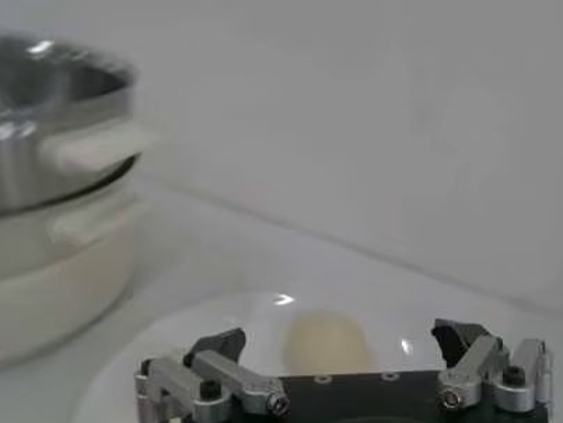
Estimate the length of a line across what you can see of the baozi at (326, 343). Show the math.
Actual size ≈ 7.8 cm
Opposite edges: (285, 343), (366, 343)
Apparent size = 366 - 285 = 81 px
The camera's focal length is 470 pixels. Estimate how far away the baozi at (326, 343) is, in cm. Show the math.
Distance from the camera = focal length * actual size / apparent size = 470 * 7.8 / 81 = 45.3 cm
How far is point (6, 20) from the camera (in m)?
0.71
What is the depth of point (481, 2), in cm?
47.0
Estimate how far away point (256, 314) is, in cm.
46.3
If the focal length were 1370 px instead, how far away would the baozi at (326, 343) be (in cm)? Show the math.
Distance from the camera = focal length * actual size / apparent size = 1370 * 7.8 / 81 = 131.9 cm
